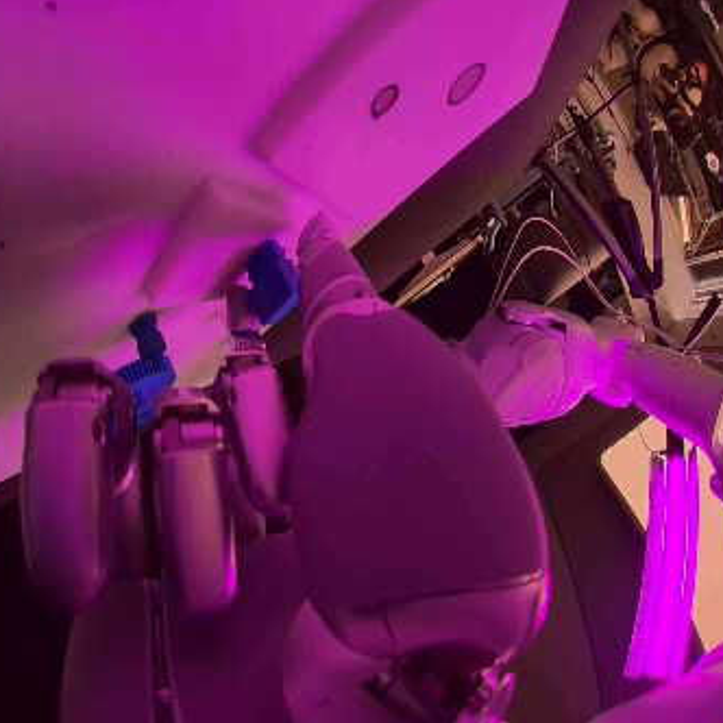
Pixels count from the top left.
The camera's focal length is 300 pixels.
How much distance separates the camera from the spot at (495, 109)? Measure in mm. -> Around 163 millimetres.
Work out how far the spot at (565, 488) is from the camera's viewpoint. Measure in mm. -> Around 2032 millimetres.
Could you figure out which of the spot at (362, 77) and the spot at (64, 192) is farther away? -> The spot at (362, 77).
the depth at the spot at (199, 223)? Measure in mm. -> Around 85 millimetres.
Measure how far the spot at (190, 297) and the spot at (495, 109) are from each other. Measure in mm. -> Around 210 millimetres.
Looking at this photo, what's the depth of the spot at (190, 297)? Measure in mm. -> Around 114 millimetres.
what depth is the spot at (508, 203) at
Measure in mm. -> Around 1139 millimetres.
